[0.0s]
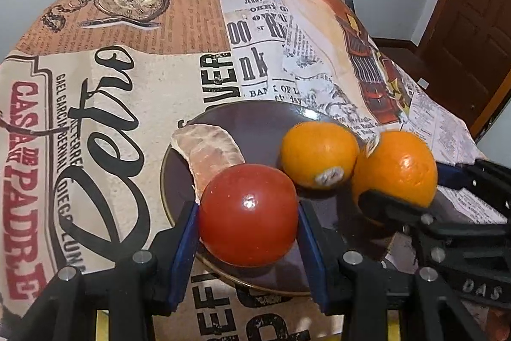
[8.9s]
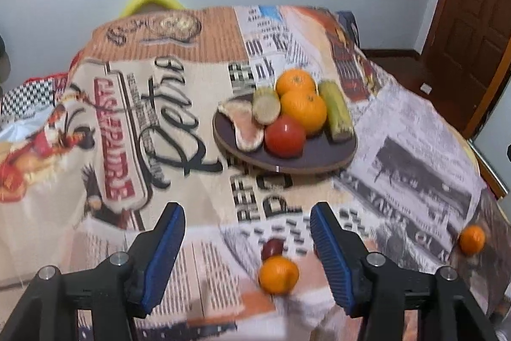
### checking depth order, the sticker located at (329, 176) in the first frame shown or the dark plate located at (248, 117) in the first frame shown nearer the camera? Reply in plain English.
Of the two, the sticker located at (329, 176) in the first frame shown and the dark plate located at (248, 117) in the first frame shown, the one nearest the camera is the sticker.

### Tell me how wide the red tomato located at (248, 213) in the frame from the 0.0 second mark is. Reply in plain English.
From the image, the width of the red tomato located at (248, 213) in the frame from the 0.0 second mark is estimated at 42 millimeters.

